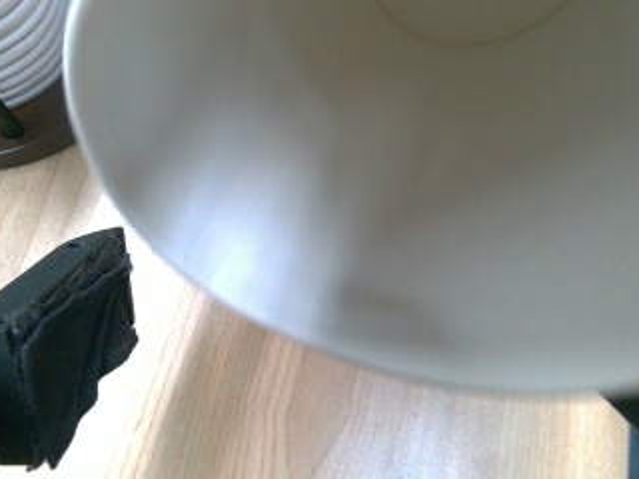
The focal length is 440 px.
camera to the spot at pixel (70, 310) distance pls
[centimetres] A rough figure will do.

7 cm

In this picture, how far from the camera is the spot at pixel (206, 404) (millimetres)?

150 mm

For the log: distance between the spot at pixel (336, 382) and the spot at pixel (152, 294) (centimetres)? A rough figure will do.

8 cm

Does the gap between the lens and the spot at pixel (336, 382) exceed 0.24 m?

no

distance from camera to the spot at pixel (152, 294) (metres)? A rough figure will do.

0.16 m

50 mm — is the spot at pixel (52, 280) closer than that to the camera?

no

